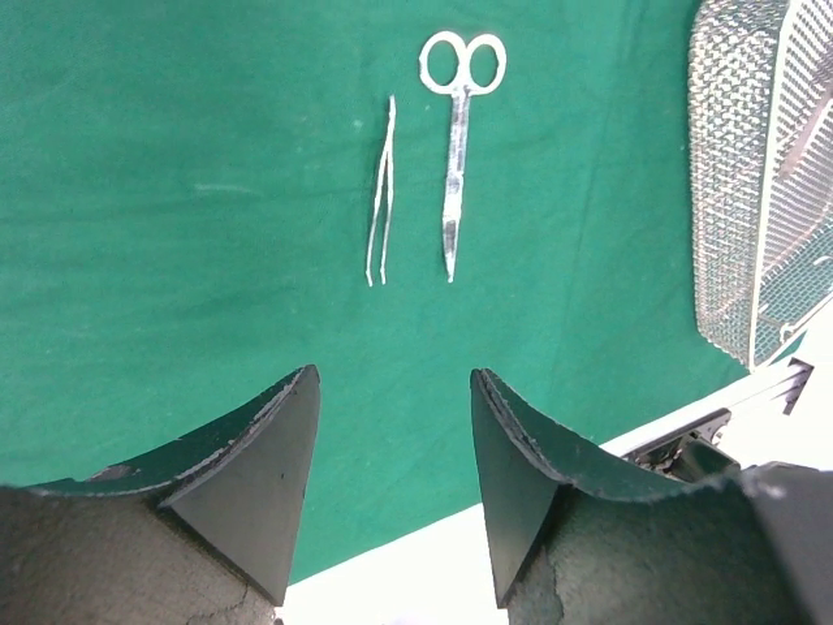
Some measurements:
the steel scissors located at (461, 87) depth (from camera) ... 27.1 cm
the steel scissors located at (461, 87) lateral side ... Right
